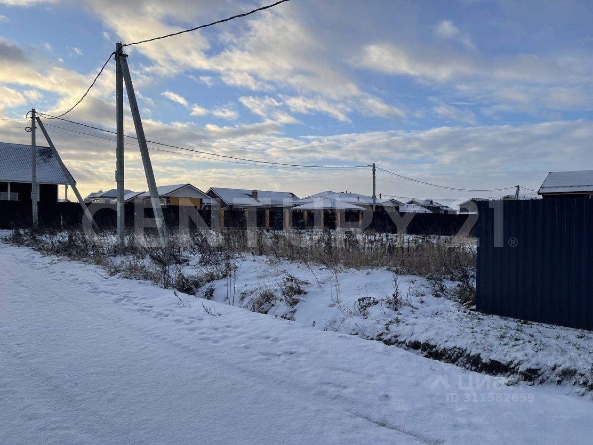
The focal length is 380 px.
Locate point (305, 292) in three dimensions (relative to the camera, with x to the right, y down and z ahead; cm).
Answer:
(14, 115, 633)

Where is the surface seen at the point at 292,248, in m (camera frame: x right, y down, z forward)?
(-0.09, 0.66, 9.74)

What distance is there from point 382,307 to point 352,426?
283 centimetres

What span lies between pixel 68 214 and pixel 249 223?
1489cm

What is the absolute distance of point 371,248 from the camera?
885 cm

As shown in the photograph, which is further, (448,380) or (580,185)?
(580,185)

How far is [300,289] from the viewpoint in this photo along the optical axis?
636cm

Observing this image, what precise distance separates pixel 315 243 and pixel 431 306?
517cm

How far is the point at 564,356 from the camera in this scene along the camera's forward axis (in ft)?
12.4

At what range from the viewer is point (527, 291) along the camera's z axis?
16.3ft

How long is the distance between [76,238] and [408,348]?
12.5 m

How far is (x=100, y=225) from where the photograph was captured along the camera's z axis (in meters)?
24.5

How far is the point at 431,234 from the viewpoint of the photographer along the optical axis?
18.8 metres

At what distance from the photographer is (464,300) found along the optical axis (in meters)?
5.73

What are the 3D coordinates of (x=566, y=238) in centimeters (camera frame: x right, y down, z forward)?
(333, 20, 470)

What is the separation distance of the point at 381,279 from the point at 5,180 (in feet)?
108

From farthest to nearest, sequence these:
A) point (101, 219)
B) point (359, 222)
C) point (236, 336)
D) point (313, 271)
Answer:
point (359, 222) > point (101, 219) > point (313, 271) > point (236, 336)

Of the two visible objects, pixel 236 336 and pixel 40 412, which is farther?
pixel 236 336

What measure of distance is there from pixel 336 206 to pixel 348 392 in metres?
36.7

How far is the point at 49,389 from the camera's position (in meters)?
2.98

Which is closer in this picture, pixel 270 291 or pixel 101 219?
pixel 270 291

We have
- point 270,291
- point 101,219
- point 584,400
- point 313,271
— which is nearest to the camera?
point 584,400

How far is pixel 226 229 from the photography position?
1510cm
